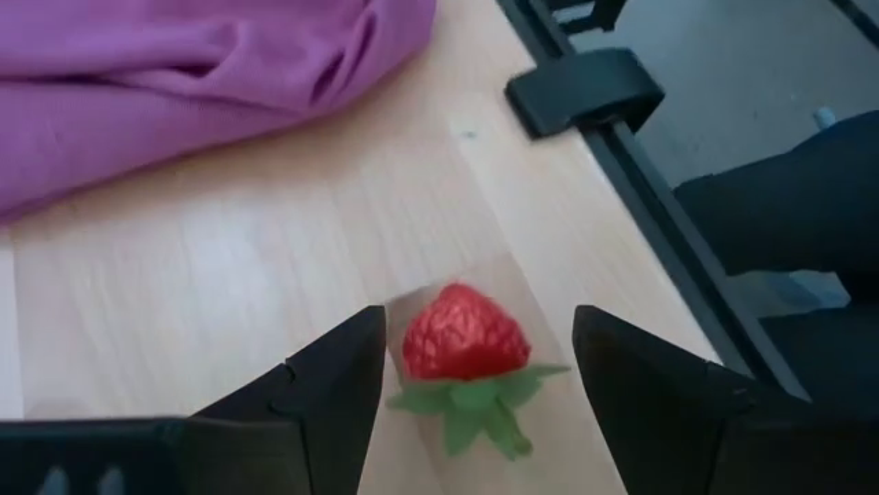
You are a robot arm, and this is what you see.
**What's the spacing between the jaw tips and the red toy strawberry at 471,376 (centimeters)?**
1.2 centimetres

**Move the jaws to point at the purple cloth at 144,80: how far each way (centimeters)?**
left: 10.2 centimetres / up: 5.9 centimetres

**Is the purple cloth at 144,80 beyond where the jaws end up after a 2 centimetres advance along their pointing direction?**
yes

